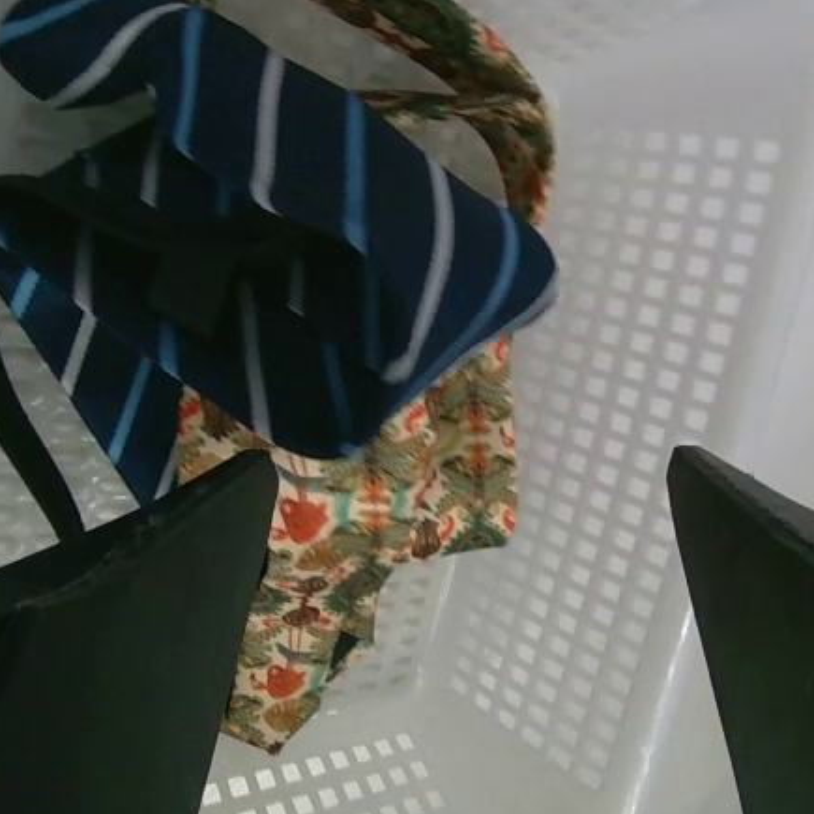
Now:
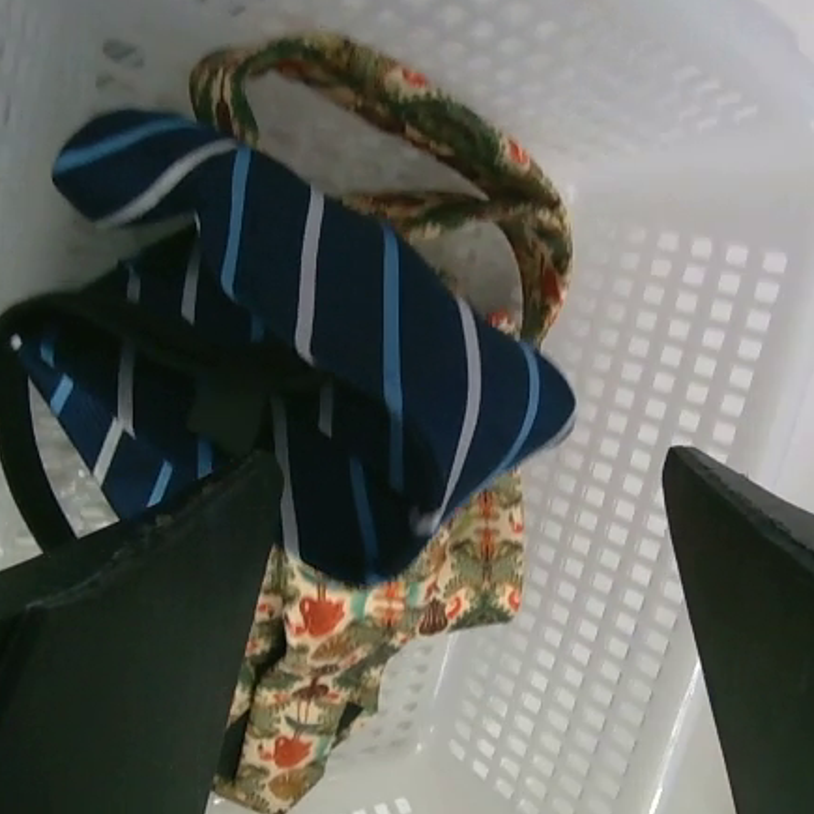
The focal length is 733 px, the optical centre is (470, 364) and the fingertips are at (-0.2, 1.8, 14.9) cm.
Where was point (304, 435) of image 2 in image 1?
[274, 321]
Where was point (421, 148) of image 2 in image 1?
[394, 44]
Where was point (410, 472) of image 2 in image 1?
[383, 332]
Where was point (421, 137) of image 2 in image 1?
[393, 28]
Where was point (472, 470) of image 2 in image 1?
[446, 321]
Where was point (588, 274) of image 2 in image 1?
[574, 184]
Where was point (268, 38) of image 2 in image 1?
out of view
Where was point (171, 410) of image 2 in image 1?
[134, 302]
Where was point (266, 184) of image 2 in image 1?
[221, 47]
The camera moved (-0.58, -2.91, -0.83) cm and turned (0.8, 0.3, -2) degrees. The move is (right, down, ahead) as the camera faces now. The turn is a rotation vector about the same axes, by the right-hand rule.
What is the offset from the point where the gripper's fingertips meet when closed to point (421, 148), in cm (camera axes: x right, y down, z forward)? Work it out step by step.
Match in image 1: (394, 44)
Lens distortion: small
Without the rotation = (394, 44) rotated by (-0.8, -0.3, 2) degrees = (402, 53)
Disparity in y = 53 - 148 = -95 px
Pixels from centre = 53 - 364 = -311 px
Depth = (focal length * move down - pixels from centre * move ahead) / disparity = (733 * (-2.91) - (-311) * (-0.83)) / (-95) = (-2133.03 - 258.13) / (-95) = -2391.16 / (-95) = 25.2 cm
Right of the camera = (x - centre x) * depth / focal length = (421 - 470) * 25.2 / 733 = -1.7 cm
Down from the camera = (y - centre y) * depth / focal length = (148 - 364) * 25.2 / 733 = -7.4 cm
From the fingertips = (right, down, depth) - fingertips = (-1.7, -7.4, 25.2) - (-0.2, 1.8, 14.9) = (-1.5, -9.2, 10.3) cm
Would closing now pinch that exact spot? no
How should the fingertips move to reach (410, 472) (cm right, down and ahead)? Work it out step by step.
Match in image 1: (383, 332)
Lens distortion: small
Without the rotation = (383, 332) rotated by (-0.8, -0.3, 2) degrees = (380, 339)
Disparity in y = 339 - 472 = -133 px
Pixels from centre = 339 - 364 = -25 px
Depth = (focal length * move down - pixels from centre * move ahead) / disparity = (733 * (-2.91) - (-25) * (-0.83)) / (-133) = (-2133.03 - 20.75) / (-133) = -2153.78 / (-133) = 16.2 cm
Right of the camera = (x - centre x) * depth / focal length = (410 - 470) * 16.2 / 733 = -1.3 cm
Down from the camera = (y - centre y) * depth / focal length = (472 - 364) * 16.2 / 733 = 2.4 cm
From the fingertips = (right, down, depth) - fingertips = (-1.3, 2.4, 16.2) - (-0.2, 1.8, 14.9) = (-1.1, 0.6, 1.3) cm
Would closing now pinch that exact spot? maybe
